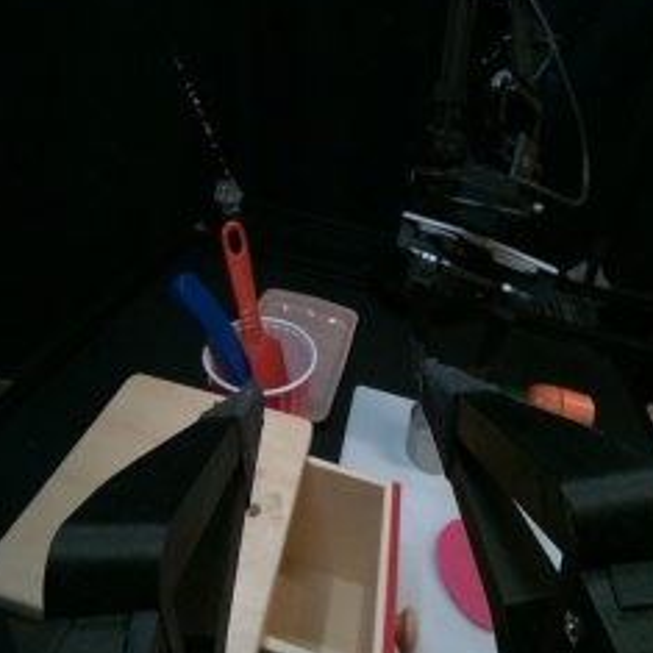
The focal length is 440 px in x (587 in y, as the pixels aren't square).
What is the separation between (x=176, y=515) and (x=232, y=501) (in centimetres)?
4.2

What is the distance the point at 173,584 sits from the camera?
0.075m

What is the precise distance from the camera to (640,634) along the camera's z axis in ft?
0.209

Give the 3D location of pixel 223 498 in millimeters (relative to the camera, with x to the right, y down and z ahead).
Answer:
(-27, 34, 113)

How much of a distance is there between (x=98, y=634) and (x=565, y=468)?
0.083 meters

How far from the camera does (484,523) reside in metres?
0.111

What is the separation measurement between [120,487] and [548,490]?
0.265 ft

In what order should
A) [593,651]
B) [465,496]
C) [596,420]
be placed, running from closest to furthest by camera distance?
[593,651]
[465,496]
[596,420]

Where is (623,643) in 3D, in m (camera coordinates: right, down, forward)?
(0.044, 0.035, 0.063)

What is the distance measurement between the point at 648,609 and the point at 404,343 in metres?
0.606

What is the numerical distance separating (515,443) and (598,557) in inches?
0.86

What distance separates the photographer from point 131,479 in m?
0.088

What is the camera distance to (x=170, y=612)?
73 millimetres

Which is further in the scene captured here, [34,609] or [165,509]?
[34,609]

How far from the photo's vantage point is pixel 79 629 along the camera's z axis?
0.228ft

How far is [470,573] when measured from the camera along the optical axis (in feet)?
1.315

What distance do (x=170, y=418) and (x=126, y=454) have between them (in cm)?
3.7

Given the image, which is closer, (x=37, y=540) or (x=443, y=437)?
(x=443, y=437)

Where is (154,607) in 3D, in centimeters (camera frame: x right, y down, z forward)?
(-2.8, 3.4, 7.0)

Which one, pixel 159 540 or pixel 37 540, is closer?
pixel 159 540

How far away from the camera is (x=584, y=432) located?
0.089 m

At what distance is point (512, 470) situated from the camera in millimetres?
89

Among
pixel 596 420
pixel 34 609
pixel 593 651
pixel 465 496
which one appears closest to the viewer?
pixel 593 651
